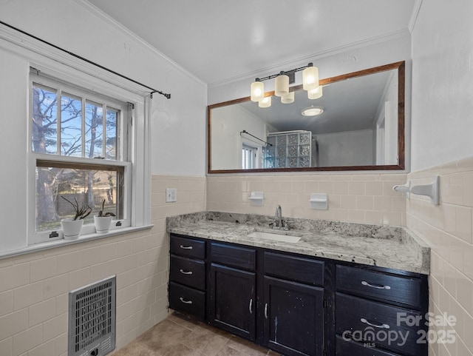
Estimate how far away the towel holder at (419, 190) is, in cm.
108.1
